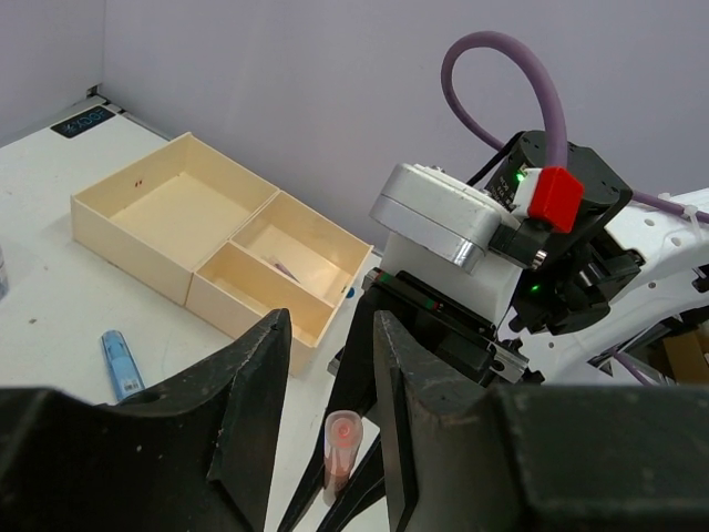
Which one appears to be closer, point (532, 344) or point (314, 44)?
point (532, 344)

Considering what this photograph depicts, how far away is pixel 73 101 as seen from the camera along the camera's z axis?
2.392 ft

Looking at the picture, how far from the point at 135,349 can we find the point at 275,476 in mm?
209

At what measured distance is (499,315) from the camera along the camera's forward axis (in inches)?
7.23

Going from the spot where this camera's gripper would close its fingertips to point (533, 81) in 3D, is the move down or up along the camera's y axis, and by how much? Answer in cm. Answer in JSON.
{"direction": "up", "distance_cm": 9.0}

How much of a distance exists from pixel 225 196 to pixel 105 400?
1.200ft

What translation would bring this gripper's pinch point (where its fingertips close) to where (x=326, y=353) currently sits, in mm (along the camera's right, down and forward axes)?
(-22, 95, 442)

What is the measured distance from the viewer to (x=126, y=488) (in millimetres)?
49

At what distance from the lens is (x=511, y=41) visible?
0.589 ft

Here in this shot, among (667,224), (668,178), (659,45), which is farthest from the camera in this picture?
(668,178)

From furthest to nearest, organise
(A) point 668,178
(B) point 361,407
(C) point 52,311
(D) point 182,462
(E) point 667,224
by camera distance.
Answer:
1. (A) point 668,178
2. (C) point 52,311
3. (E) point 667,224
4. (B) point 361,407
5. (D) point 182,462

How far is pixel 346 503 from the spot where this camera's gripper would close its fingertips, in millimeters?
94

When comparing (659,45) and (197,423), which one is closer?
(197,423)

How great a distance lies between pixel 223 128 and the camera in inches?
30.16

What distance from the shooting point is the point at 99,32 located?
0.71 m

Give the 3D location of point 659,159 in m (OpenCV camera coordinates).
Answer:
(0.447, -0.159, 0.613)

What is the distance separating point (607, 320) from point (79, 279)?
59.8 cm

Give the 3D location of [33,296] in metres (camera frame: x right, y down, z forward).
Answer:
(-0.345, 0.029, 0.475)

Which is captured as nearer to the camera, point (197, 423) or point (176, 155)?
point (197, 423)

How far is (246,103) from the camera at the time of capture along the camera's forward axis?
2.383ft

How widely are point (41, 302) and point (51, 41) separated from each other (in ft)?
1.34

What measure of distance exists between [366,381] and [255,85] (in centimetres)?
63.6

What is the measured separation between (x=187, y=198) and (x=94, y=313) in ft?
0.78

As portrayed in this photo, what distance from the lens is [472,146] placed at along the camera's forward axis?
2.209 feet

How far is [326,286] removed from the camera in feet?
2.19

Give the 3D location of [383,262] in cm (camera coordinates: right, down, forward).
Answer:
(1.8, -0.4, 20.6)

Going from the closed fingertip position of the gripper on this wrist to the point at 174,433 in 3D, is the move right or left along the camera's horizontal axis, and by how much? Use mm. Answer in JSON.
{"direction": "left", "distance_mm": 16}
